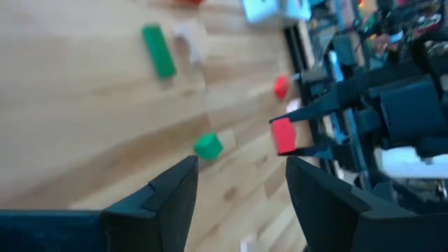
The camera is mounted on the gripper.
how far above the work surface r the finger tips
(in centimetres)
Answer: about 21.8 cm
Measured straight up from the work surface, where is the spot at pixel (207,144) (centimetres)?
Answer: about 2.9 cm
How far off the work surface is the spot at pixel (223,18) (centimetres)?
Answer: about 0.0 cm
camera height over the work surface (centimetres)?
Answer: about 28.8 cm
